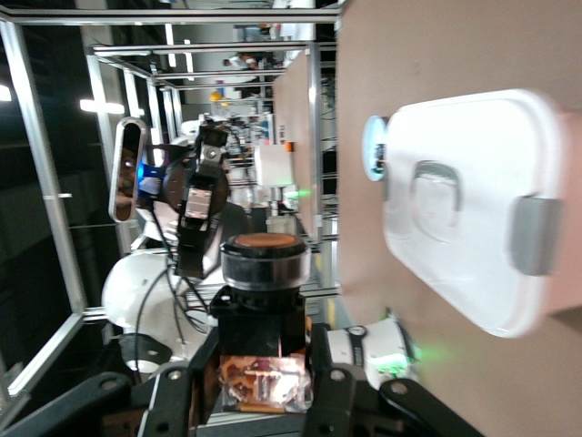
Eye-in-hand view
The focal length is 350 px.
From where the picture was taken, the switch at (x=263, y=265) is about 0.132 meters away.
The spot at pixel (x=563, y=135) lies at roughly 0.281 meters from the camera.
The image puts the spot at pixel (x=492, y=246) at a depth of 0.343 meters.
